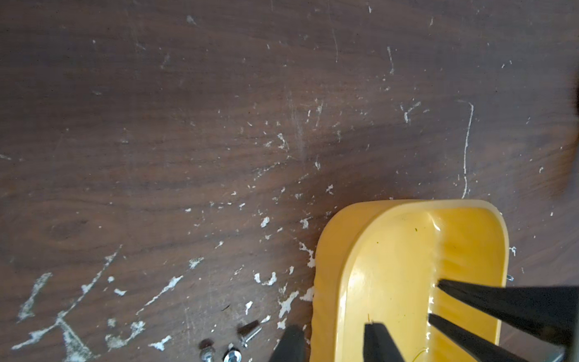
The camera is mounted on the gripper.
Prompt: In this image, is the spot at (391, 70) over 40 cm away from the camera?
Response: no

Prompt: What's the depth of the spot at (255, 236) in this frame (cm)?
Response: 20.7 cm

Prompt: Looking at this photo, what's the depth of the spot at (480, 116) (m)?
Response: 0.269 m

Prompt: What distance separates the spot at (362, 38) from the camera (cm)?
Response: 21.5 cm

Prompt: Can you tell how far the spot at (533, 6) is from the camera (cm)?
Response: 27.9 cm

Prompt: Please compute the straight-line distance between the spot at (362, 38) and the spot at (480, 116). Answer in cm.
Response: 16.0 cm

